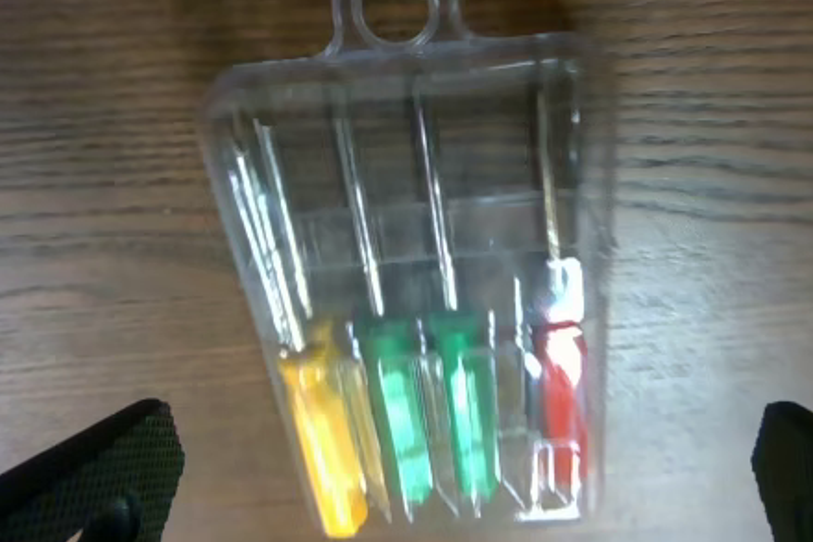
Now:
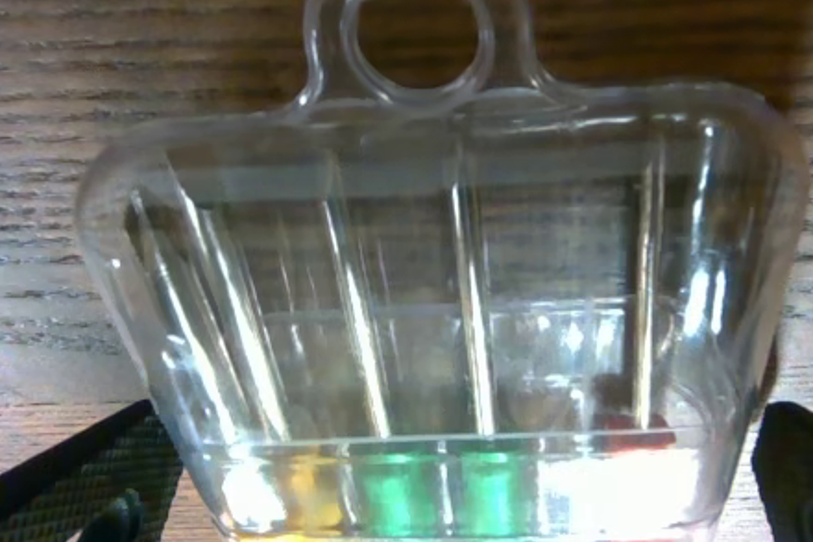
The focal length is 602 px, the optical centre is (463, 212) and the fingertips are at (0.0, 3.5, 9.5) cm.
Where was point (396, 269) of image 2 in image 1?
[384, 178]
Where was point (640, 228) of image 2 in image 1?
[539, 144]
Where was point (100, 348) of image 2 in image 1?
[174, 254]
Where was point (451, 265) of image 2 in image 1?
[421, 173]
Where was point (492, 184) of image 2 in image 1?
[442, 108]
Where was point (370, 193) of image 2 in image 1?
[368, 120]
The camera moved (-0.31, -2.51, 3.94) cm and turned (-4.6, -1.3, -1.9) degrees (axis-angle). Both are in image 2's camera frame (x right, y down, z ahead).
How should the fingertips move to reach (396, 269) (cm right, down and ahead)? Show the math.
In image 1: (384, 178)
Lens distortion: small
With the camera's turn undone = (384, 178) rotated by (4.6, 1.3, 1.9) degrees = (399, 127)
Disparity in y = 127 - 269 = -142 px
Pixels from centre = 127 - 212 = -85 px
Depth = (focal length × move down - pixels from centre × move ahead) / disparity = (602 × (-2.51) - (-85) × 3.94) / (-142) = (-1511.02 - (-334.9)) / (-142) = -1176.12 / (-142) = 8.3 cm
Right of the camera = (x - centre x) × depth / focal length = (396 - 463) × 8.3 / 602 = -0.9 cm
Down from the camera = (y - centre y) × depth / focal length = (269 - 212) × 8.3 / 602 = 0.8 cm
From the fingertips = (right, down, depth) - fingertips = (-0.9, 0.8, 8.3) - (0.0, 3.5, 9.5) = (-0.9, -2.7, -1.2) cm
Would closing now pinch that exact spot? no
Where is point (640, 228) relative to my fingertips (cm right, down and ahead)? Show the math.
In image 1: (539, 144)
Lens distortion: small
With the camera's turn undone = (539, 144) rotated by (4.6, 1.3, 1.9) degrees = (557, 97)
Disparity in y = 97 - 228 = -131 px
Pixels from centre = 97 - 212 = -115 px
Depth = (focal length × move down - pixels from centre × move ahead) / disparity = (602 × (-2.51) - (-115) × 3.94) / (-131) = (-1511.02 - (-453.1)) / (-131) = -1057.92 / (-131) = 8.1 cm
Right of the camera = (x - centre x) × depth / focal length = (640 - 463) × 8.1 / 602 = 2.4 cm
Down from the camera = (y - centre y) × depth / focal length = (228 - 212) × 8.1 / 602 = 0.2 cm
From the fingertips = (right, down, depth) - fingertips = (2.4, 0.2, 8.1) - (0.0, 3.5, 9.5) = (2.4, -3.3, -1.4) cm
Would closing now pinch that exact spot? no
